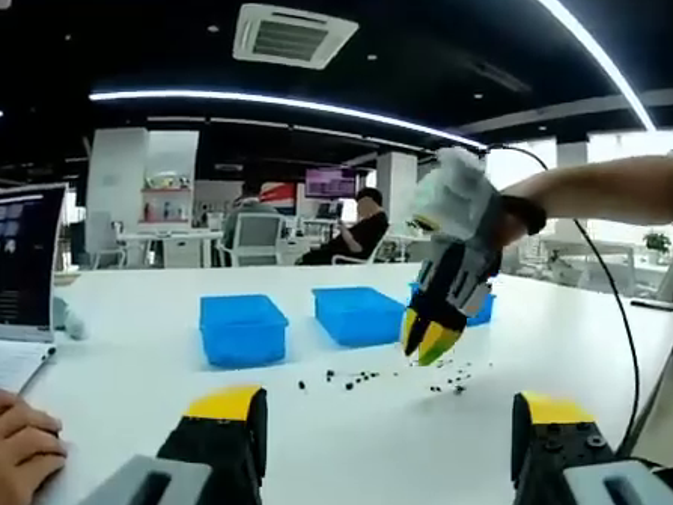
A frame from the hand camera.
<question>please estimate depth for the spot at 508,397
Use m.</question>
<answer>0.29 meters</answer>
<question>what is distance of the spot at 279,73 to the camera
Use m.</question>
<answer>3.00 meters</answer>
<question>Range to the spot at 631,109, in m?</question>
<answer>2.19 meters</answer>
